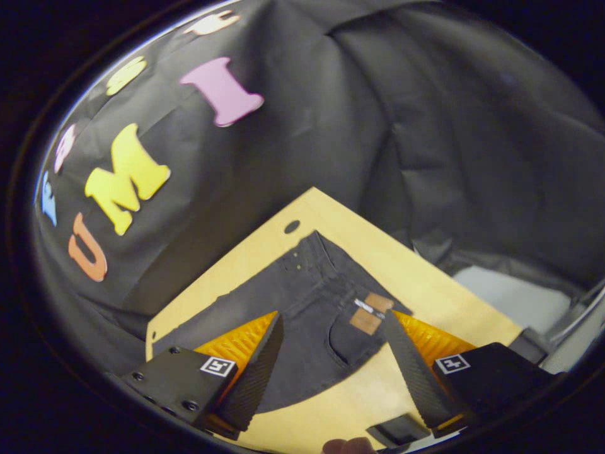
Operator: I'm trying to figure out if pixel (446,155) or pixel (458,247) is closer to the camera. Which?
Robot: pixel (446,155)
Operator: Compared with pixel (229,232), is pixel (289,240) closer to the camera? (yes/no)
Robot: yes
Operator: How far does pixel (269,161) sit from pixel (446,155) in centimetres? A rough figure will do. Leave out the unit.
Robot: 63
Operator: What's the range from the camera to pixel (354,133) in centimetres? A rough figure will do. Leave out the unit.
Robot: 62
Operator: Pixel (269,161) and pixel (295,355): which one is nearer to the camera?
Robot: pixel (295,355)
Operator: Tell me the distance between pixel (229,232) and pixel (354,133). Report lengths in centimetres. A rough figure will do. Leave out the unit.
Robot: 59
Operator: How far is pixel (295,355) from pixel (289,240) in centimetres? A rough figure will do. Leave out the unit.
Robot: 33
